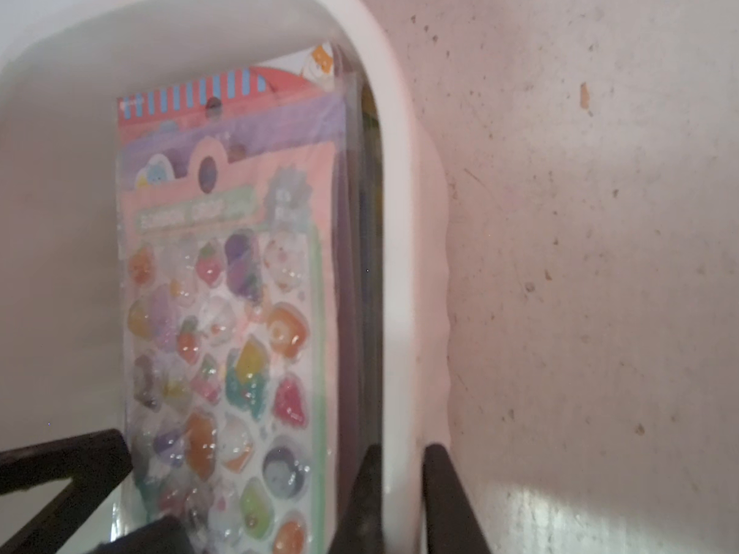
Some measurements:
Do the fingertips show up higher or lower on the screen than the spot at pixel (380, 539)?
higher

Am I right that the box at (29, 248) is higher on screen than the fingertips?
yes

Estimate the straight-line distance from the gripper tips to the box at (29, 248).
156 millimeters

